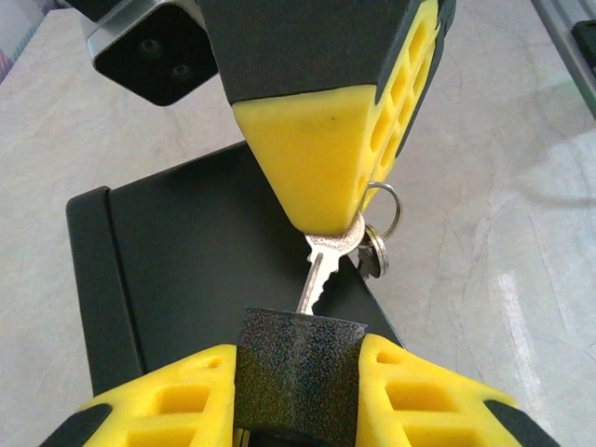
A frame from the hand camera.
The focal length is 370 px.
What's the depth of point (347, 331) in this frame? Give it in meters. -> 0.085
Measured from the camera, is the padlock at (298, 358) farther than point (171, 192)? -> no
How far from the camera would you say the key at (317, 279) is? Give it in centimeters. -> 10.0
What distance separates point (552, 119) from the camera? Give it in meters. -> 0.364
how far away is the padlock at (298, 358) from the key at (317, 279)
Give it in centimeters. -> 2.4
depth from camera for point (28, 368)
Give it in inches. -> 11.3
